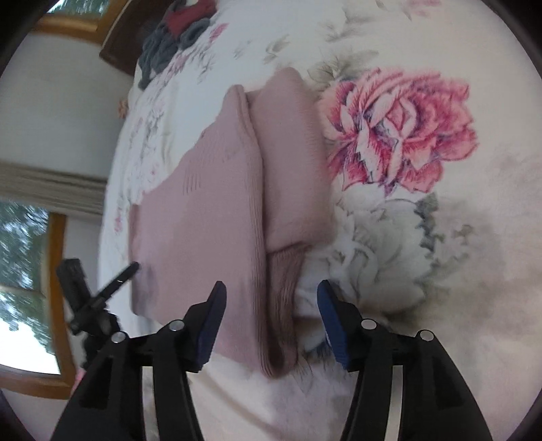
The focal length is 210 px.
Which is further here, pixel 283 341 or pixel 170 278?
pixel 170 278

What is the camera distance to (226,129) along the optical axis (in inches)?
8.13

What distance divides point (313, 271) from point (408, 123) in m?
0.122

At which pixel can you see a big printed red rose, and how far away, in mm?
(400, 132), 105 mm

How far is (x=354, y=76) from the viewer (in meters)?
0.130

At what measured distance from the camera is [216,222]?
200mm

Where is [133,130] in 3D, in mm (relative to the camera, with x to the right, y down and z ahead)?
(-624, -456, 720)

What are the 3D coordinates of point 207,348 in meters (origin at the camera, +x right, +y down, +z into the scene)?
(-0.028, 0.053, 0.079)

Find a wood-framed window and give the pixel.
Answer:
(30,277)

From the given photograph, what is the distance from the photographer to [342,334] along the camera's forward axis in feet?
0.240

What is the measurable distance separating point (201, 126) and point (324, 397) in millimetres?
393

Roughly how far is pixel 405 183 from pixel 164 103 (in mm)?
700

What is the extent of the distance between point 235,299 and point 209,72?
0.457 metres

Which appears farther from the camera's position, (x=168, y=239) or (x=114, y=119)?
(x=114, y=119)

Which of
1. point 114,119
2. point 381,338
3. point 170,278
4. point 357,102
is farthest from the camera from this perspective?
point 114,119

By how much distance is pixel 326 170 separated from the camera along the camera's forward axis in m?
0.141

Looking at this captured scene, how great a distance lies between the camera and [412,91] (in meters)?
0.097

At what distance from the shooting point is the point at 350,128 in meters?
0.131

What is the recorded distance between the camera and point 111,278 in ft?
1.992
